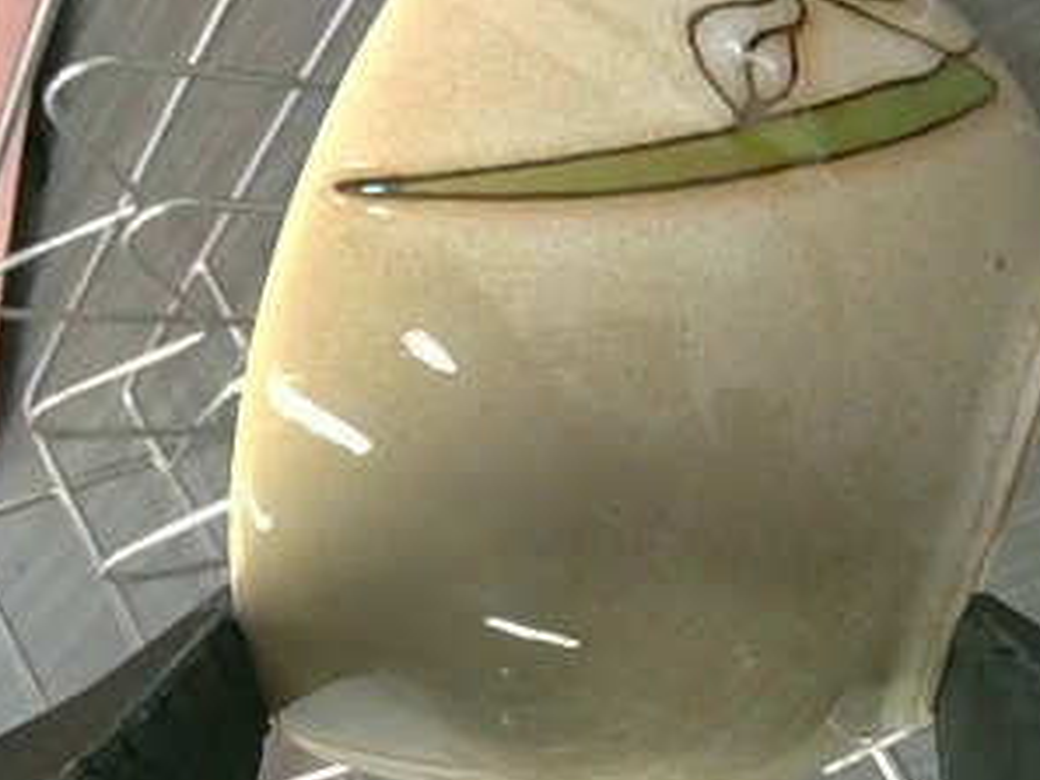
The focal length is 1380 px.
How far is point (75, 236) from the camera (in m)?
0.40
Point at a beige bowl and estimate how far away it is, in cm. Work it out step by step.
Position in the image: (674, 288)
Opposite edges: (283, 229), (1015, 482)
Size in the image = sqrt((1015 - 283)^2 + (482 - 229)^2) = 774 px
Actual size: about 7.0 cm
Distance from the camera = focal length * actual size / size in the image = 1380 * 7.0 / 774 = 12.5 cm
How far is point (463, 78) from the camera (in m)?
0.12
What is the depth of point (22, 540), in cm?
50.9
